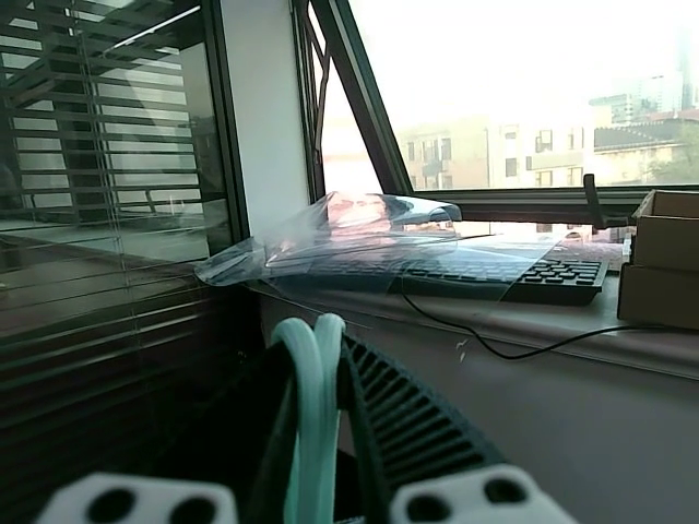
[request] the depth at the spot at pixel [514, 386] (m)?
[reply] 0.528 m
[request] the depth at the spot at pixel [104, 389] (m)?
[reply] 0.649 m
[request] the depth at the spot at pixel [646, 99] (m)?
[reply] 0.650 m
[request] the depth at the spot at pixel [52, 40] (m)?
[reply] 0.574 m
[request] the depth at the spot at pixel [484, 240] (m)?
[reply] 0.716 m
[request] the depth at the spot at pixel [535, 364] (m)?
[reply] 0.503 m
